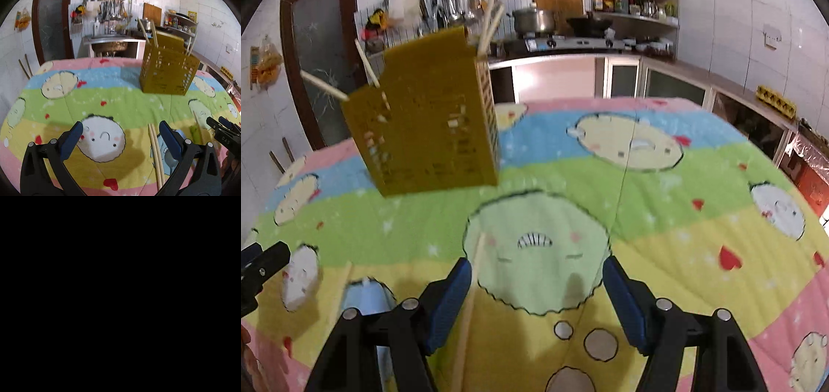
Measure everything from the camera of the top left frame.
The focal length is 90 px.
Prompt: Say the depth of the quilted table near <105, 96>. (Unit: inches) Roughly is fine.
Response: 9

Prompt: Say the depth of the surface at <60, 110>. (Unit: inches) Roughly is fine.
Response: 7

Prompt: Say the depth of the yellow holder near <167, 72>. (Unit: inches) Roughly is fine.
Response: 8

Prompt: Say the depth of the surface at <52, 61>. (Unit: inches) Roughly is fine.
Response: 15

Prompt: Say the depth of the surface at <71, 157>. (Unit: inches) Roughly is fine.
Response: 5

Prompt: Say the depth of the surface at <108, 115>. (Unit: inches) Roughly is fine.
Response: 8

